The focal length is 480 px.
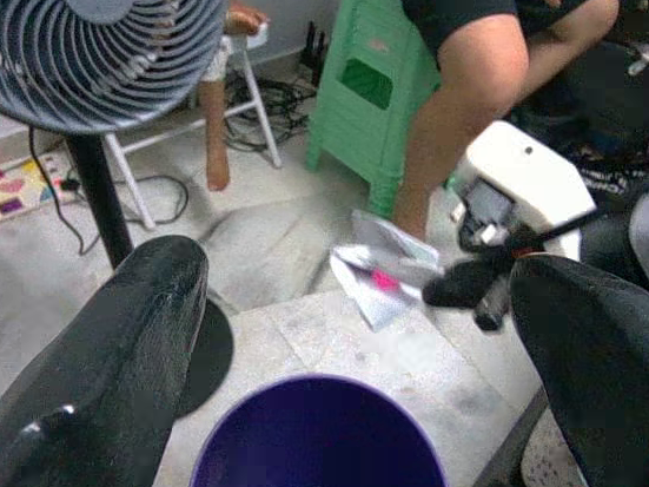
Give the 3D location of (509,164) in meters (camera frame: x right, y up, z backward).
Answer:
(0.088, 0.038, -0.228)

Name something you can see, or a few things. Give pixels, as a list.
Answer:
- bin (317, 458)

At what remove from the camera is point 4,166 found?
1164 mm

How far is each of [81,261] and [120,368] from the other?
1062mm

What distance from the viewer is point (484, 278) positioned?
0.805ft

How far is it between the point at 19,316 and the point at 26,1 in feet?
2.35

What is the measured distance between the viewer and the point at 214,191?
1123 mm

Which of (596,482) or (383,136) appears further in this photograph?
(383,136)

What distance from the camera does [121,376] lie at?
2.40 inches

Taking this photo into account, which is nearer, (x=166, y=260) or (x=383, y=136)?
(x=166, y=260)

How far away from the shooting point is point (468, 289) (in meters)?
0.26

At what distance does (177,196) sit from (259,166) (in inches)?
9.31

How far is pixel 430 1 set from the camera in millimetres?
786

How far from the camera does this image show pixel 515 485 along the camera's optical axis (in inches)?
25.07

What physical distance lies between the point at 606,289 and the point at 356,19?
42.89 inches

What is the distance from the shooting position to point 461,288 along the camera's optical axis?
260 mm

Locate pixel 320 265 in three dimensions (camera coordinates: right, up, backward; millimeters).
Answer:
(-8, -51, -1079)
